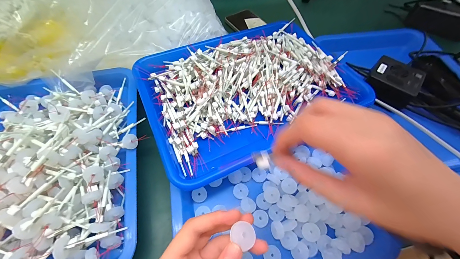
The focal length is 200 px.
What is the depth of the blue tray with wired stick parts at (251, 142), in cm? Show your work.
Edges: (162, 164), (373, 90)
Actual size ≈ 37.9 cm
Size in pixels = √((373 - 162)² + (164 - 90)²) = 224 px
Distance from the camera = focal length · actual size / size in pixels = 200 · 37.9 / 224 = 33.8 cm
